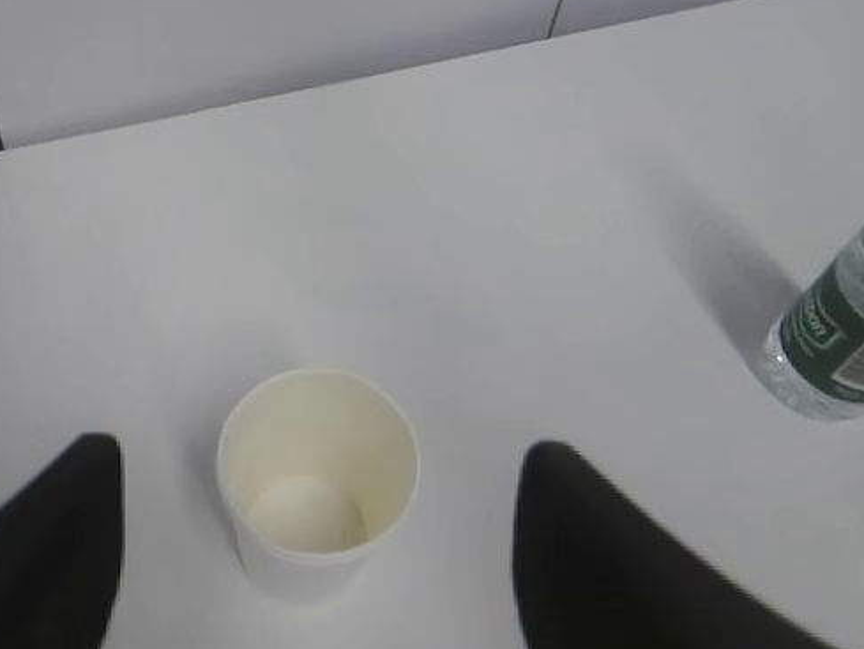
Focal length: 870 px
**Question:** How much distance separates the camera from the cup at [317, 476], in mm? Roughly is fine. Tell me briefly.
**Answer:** Roughly 392 mm.

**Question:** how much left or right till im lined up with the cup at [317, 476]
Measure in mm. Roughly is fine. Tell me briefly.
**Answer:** Probably 2 mm to the left.

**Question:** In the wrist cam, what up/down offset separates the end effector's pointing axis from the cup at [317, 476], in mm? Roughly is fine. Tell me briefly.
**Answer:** Approximately 164 mm down.

